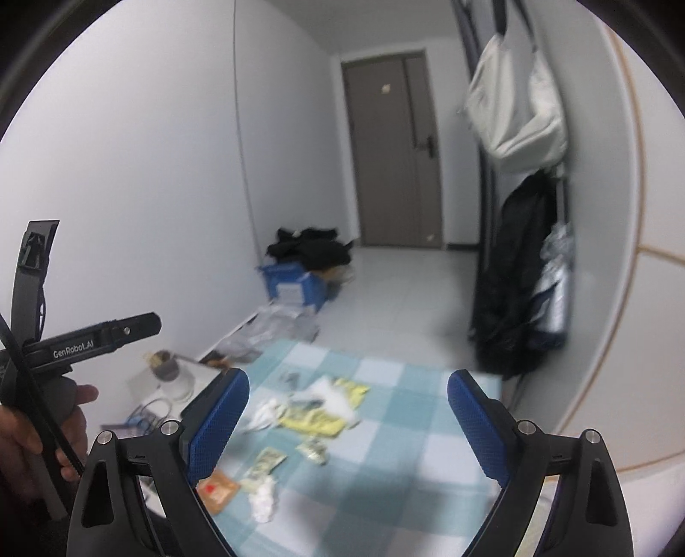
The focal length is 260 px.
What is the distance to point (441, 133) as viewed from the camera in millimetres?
1881

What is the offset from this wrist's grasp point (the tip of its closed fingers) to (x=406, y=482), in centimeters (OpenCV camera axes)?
(6.5, 17.9, 11.7)

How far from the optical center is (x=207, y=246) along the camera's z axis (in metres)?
1.05

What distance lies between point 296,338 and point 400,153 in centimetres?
190.6

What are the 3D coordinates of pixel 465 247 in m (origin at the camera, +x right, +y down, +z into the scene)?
(1.078, -0.456, 2.266)

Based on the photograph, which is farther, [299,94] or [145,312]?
[299,94]

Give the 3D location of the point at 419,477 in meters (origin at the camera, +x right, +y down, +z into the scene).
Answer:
(0.082, 0.211, 0.250)

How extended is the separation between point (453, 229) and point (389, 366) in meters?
2.14

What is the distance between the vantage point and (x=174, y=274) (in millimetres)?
904

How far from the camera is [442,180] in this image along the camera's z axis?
6.818ft

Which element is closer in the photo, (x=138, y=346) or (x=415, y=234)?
(x=138, y=346)

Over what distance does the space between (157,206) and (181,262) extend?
0.26 metres

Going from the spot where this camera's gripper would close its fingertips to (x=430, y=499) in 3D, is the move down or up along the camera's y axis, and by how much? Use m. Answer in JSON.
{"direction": "down", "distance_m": 0.188}

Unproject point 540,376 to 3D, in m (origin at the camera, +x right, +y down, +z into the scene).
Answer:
(0.427, 0.178, 0.456)

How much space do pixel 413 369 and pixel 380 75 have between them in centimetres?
257.7

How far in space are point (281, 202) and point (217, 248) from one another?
584mm

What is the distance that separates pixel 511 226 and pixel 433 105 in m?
2.13

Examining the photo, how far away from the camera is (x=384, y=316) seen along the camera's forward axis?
1.40m

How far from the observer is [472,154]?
185.7 centimetres

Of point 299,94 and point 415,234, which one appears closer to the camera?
point 299,94

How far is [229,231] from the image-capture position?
3.826 ft

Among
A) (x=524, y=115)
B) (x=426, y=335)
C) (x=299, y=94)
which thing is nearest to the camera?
(x=524, y=115)

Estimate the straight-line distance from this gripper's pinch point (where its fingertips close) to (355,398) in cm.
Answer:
26.5

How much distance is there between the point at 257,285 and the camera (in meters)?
1.39

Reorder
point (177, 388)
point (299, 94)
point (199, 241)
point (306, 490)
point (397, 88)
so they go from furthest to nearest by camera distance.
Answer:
point (397, 88), point (299, 94), point (199, 241), point (177, 388), point (306, 490)

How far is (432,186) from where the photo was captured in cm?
214.0

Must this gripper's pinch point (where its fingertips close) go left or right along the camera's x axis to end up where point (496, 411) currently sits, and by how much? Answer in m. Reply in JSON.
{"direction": "right", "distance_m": 0.048}
